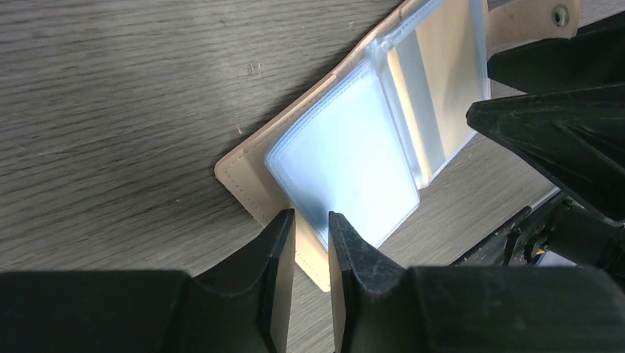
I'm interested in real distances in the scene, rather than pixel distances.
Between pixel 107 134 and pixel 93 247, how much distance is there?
0.038 meters

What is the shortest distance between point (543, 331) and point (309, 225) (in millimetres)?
128

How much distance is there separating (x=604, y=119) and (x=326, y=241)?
127mm

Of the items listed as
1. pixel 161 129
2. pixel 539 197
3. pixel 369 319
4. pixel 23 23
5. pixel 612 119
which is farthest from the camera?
pixel 539 197

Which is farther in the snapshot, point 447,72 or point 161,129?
point 447,72

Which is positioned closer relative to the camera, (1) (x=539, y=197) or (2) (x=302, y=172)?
(2) (x=302, y=172)

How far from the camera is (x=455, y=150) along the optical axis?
0.208 metres

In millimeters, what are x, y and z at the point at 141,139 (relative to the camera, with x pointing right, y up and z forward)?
(-53, 11, 107)

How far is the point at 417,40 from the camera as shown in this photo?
0.153 meters

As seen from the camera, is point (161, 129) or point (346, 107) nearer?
point (161, 129)

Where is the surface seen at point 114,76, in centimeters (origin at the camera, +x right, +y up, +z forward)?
(-5.5, 2.8, 9.6)

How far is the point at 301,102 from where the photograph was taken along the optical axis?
0.133 metres

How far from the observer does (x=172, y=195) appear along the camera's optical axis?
12.0cm

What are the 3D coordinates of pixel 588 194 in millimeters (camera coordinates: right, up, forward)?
(126, -8, 154)

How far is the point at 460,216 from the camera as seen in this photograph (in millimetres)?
271

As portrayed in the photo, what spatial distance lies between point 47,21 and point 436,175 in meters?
0.190

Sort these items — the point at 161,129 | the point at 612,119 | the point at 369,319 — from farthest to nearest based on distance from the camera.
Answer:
1. the point at 612,119
2. the point at 161,129
3. the point at 369,319

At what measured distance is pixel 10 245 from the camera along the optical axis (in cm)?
9.7

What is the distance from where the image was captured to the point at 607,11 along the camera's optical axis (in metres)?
0.284

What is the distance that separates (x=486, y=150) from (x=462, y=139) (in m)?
0.058

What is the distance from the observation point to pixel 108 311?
32 mm

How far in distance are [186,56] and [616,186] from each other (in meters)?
0.184

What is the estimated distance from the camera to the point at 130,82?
0.324 feet
